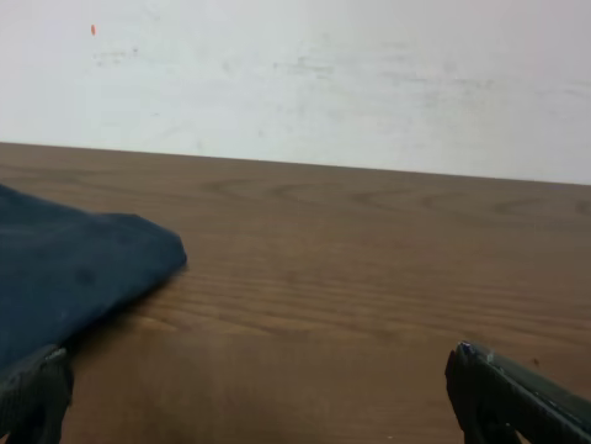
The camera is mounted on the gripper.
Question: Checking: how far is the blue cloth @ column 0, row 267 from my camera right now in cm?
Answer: 25.1

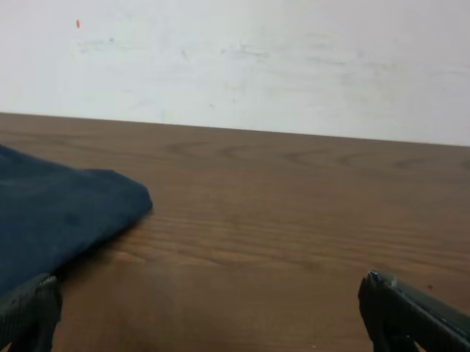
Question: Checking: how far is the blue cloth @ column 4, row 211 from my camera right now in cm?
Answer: 25.2

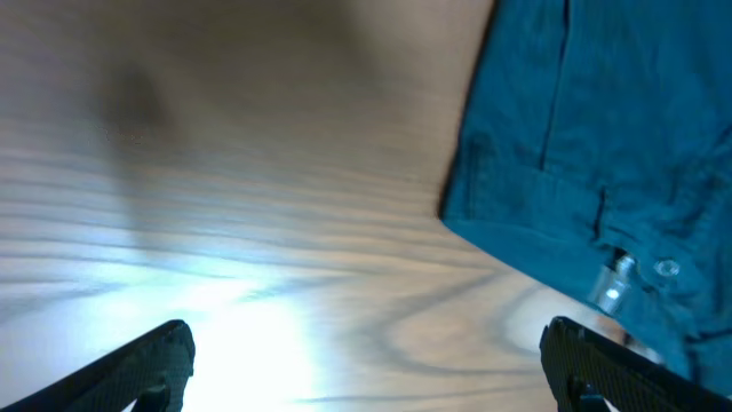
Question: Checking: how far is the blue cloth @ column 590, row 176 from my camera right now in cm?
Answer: 27.3

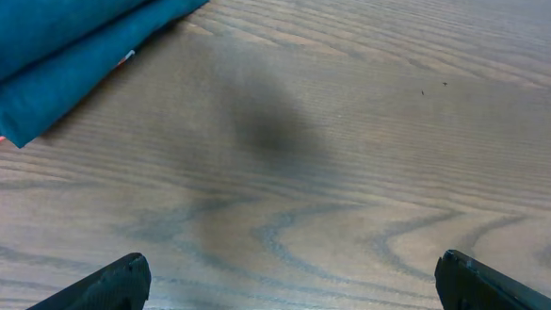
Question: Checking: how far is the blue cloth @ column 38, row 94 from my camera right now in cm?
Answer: 22.7

